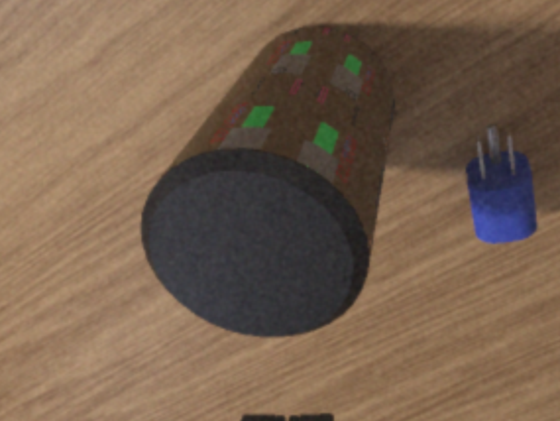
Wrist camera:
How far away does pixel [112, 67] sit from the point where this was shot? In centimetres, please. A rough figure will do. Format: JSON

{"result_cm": 29}

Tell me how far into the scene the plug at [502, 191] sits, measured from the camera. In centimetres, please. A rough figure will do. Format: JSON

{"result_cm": 24}

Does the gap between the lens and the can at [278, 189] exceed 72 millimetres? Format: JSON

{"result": true}

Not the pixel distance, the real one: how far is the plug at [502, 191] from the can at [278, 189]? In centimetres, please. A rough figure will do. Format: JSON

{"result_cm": 12}

